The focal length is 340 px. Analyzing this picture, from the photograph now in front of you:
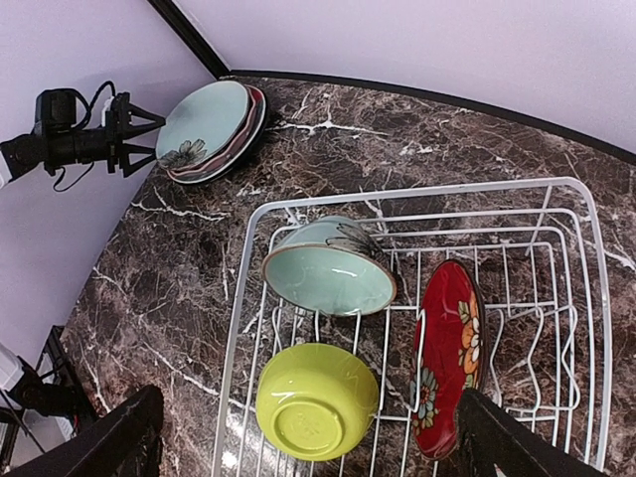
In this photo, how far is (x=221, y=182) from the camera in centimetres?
54.3

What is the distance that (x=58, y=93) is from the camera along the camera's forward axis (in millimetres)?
399

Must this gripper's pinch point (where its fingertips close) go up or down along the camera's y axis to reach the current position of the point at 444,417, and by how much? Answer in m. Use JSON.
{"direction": "down", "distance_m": 0.072}

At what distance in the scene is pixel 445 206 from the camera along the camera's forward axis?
37.1 cm

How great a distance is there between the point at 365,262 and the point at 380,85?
1.071 ft

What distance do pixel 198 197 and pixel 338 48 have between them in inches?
13.33

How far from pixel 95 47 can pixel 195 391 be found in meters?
0.640

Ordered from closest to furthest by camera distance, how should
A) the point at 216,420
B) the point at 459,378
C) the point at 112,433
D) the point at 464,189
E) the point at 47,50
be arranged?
1. the point at 112,433
2. the point at 459,378
3. the point at 464,189
4. the point at 216,420
5. the point at 47,50

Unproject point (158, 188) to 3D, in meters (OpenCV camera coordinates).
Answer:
(-0.293, -0.100, 0.617)

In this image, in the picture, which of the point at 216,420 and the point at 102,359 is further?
the point at 102,359

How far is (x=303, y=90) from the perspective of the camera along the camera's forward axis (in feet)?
1.814

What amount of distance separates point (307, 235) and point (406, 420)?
21.0cm

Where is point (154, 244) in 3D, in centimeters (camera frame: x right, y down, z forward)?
(-26.9, 1.0, 55.4)

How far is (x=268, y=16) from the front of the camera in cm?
49.0

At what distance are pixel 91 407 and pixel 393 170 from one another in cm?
63.3

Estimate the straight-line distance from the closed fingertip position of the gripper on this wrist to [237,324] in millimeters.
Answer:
212

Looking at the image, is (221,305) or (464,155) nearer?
(464,155)

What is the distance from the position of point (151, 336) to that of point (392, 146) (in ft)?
1.478

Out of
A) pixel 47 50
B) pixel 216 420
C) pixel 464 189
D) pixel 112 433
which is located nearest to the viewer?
pixel 112 433

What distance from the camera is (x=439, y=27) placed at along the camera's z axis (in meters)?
0.348

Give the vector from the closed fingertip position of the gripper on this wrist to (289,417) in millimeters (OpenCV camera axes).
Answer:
(-15, 89, 151)

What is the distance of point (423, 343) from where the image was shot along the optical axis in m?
0.266

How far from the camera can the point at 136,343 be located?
0.485 m

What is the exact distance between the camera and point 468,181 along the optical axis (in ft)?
1.214

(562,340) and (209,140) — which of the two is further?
(209,140)

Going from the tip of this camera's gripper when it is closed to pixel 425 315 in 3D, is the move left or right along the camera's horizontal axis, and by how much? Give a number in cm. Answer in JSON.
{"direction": "right", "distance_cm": 10.0}

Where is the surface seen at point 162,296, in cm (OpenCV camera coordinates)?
(-23.0, 9.0, 49.9)
